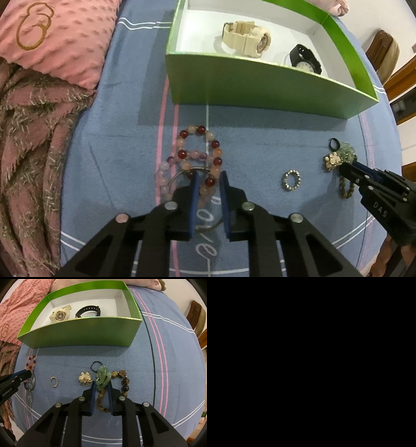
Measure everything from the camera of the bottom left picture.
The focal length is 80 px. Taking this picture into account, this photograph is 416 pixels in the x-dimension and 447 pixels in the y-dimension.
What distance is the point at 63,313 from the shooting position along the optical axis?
0.537 ft

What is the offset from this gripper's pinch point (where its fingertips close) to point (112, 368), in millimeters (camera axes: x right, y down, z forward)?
(16, -28, 11)

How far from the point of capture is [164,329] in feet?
0.52

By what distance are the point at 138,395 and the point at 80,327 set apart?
0.472ft

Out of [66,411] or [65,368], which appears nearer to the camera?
[66,411]

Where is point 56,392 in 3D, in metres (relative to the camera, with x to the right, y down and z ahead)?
(-0.092, 0.058, 0.133)

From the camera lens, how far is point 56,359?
0.503 ft

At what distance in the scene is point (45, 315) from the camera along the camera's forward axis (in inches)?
7.67

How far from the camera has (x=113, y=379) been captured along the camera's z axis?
134mm

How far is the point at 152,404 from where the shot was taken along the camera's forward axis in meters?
0.11

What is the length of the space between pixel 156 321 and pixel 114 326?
0.564ft

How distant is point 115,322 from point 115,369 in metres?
0.08

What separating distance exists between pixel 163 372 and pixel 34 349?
1.112 feet

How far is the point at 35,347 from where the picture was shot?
161mm

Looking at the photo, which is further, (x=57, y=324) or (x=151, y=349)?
(x=151, y=349)

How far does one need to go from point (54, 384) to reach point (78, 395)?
0.187 feet

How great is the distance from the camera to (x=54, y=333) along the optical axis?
0.11 m

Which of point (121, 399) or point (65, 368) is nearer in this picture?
point (121, 399)

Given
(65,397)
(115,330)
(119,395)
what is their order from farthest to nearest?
(65,397) → (115,330) → (119,395)

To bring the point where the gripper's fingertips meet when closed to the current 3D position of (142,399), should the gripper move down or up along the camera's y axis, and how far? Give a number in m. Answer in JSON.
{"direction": "down", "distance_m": 0.027}

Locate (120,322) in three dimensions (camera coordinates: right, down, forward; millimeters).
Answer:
(23, -51, 90)

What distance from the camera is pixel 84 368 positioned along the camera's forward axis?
0.469ft

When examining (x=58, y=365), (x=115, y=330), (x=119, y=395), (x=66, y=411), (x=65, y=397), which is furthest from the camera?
(x=58, y=365)

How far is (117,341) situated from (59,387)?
5.53 inches

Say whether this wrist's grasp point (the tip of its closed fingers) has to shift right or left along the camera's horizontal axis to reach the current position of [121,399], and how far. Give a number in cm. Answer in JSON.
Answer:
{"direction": "right", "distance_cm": 1.9}

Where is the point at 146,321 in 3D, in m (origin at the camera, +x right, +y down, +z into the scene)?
(0.118, -0.114, 0.168)

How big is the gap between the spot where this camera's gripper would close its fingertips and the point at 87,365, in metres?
0.05
